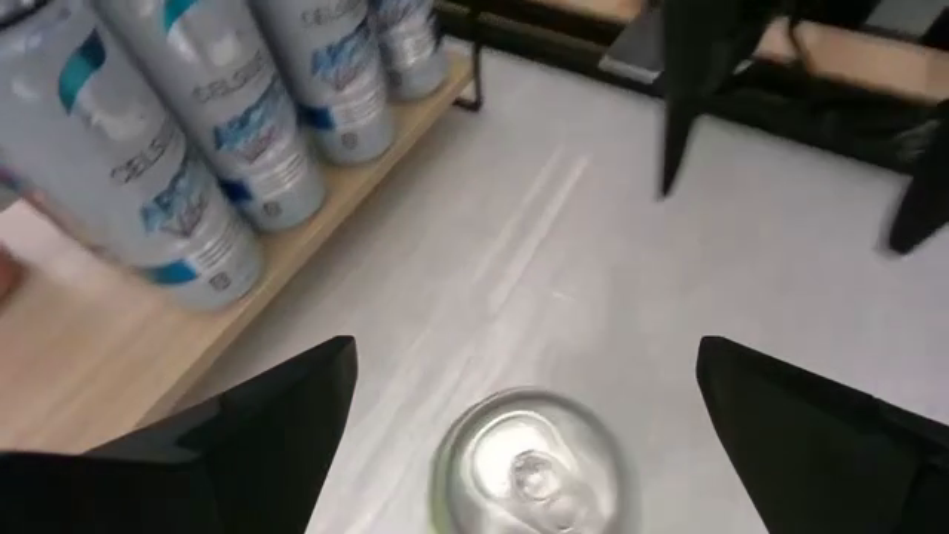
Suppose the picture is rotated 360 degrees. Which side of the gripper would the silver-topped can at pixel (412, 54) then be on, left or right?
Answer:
left
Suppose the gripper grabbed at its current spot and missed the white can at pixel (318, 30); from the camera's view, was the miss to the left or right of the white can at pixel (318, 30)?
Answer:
right
